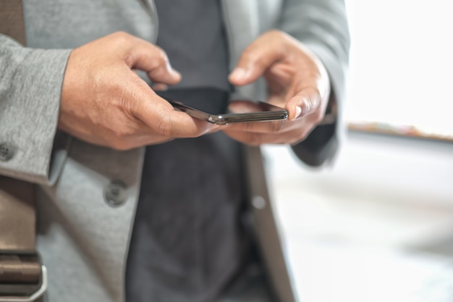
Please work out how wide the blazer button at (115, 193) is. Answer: Looks like 2.3 cm.
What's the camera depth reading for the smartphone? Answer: Around 66.5 cm.
